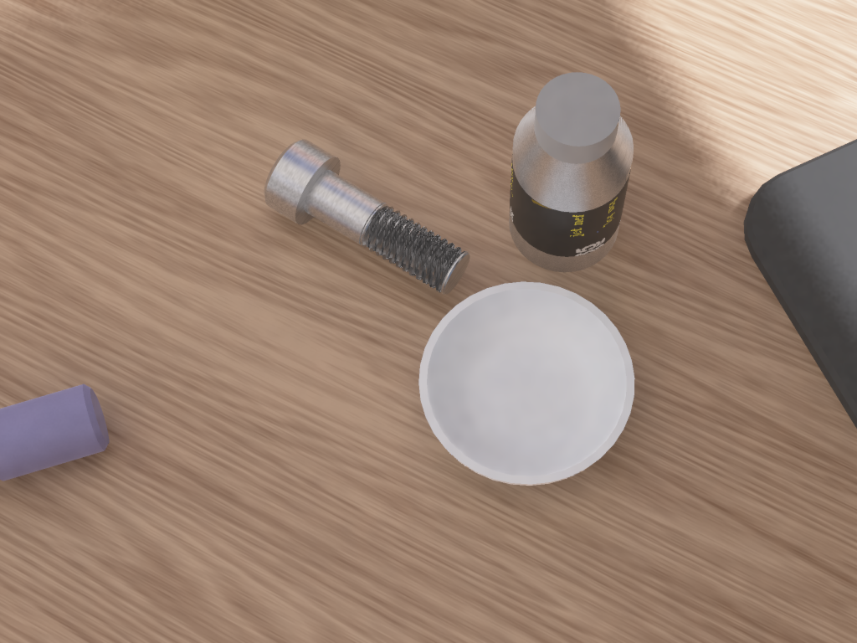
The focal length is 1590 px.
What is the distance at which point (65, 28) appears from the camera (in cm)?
68.6

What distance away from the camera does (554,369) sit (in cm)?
61.7

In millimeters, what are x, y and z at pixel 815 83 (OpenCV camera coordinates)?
(163, -100, 667)

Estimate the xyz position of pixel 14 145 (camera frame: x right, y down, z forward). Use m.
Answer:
(-0.173, -0.074, 0.665)

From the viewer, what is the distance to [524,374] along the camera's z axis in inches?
24.26

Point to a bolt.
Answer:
(359, 215)

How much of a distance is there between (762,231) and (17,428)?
0.297 metres

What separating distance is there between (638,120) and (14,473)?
0.947 feet

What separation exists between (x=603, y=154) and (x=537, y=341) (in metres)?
0.088

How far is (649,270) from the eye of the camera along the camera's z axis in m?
0.636

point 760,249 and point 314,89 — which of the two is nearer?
point 760,249

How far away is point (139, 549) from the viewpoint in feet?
1.960

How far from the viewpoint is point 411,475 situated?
60.6cm

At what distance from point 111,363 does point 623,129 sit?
220 mm

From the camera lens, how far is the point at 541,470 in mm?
594

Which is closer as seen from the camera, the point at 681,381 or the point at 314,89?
the point at 681,381

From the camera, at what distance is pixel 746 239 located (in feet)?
2.083

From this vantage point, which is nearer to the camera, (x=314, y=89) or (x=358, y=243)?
(x=358, y=243)
